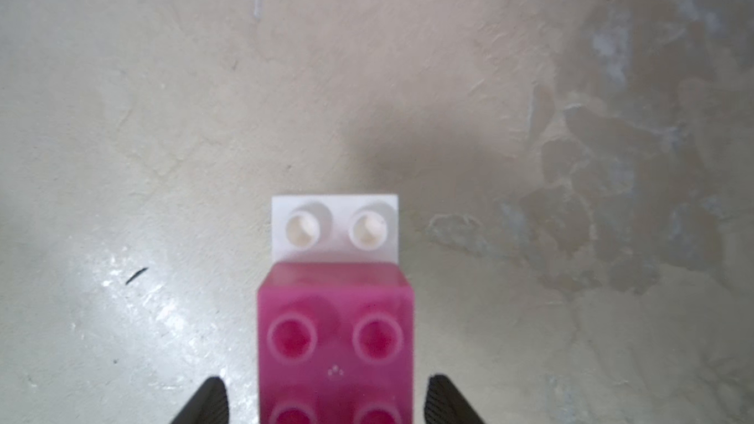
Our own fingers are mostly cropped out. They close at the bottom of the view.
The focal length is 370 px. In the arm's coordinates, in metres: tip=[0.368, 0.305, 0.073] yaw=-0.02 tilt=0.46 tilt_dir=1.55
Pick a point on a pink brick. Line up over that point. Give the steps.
Pink brick: at (335, 362)
Spot straight below the gripper: (328, 403)
Error right in the picture ≈ 0.002 m
Error up in the picture ≈ 0.019 m
Picture right, in the arm's axes = (cos(yaw), sin(yaw)) = (cos(-0.02), sin(-0.02)) = (1.000, -0.020)
Picture up, in the arm's axes = (-sin(yaw), cos(yaw)) = (0.020, 1.000)
Move = error right × picture right + error up × picture up = 0.002 × (1.000, -0.020) + 0.019 × (0.020, 1.000) = (0.002, 0.019) m
New position = tip + move = (0.368, 0.305) + (0.002, 0.019) = (0.370, 0.324) m
Distance to move = √(0.002² + 0.019²) = 0.019 m
Lined up before moving (within 0.02 m)? 0.019 < 0.02, so yes
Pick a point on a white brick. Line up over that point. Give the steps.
White brick: at (335, 225)
Spot straight below the gripper: (328, 403)
Error right in the picture ≈ 0.002 m
Error up in the picture ≈ 0.043 m
Picture right, in the arm's axes = (cos(yaw), sin(yaw)) = (cos(-0.02), sin(-0.02)) = (1.000, -0.020)
Picture up, in the arm's axes = (-sin(yaw), cos(yaw)) = (0.020, 1.000)
Move = error right × picture right + error up × picture up = 0.002 × (1.000, -0.020) + 0.043 × (0.020, 1.000) = (0.003, 0.043) m
New position = tip + move = (0.368, 0.305) + (0.003, 0.043) = (0.371, 0.348) m
Distance to move = √(0.003² + 0.043²) = 0.043 m
Lined up before moving (within 0.02 m)? 0.043 ≥ 0.02, so no
